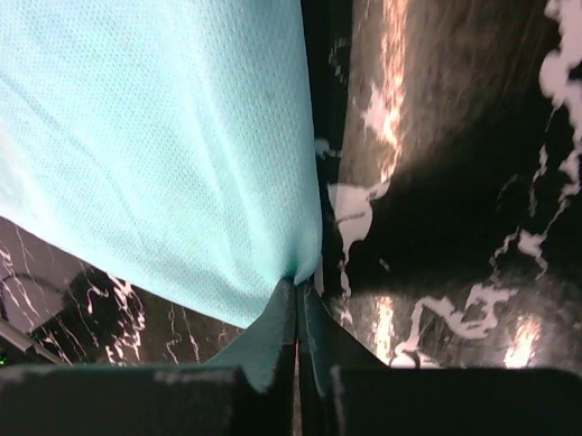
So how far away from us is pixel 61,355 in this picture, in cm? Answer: 40.6
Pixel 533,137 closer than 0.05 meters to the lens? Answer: no
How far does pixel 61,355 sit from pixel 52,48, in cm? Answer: 35.0
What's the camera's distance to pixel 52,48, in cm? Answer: 14.0
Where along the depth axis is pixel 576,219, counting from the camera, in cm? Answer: 8.9
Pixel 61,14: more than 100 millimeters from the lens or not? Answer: yes
